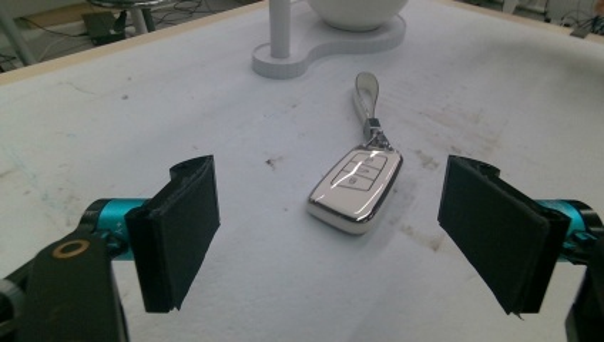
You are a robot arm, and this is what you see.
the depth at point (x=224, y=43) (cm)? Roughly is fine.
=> 36 cm
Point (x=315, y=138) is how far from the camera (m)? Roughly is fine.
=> 0.24 m
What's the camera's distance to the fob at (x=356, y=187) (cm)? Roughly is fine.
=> 18 cm
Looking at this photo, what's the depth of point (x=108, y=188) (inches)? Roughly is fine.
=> 8 in
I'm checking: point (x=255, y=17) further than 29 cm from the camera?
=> yes
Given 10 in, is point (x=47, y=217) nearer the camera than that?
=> yes
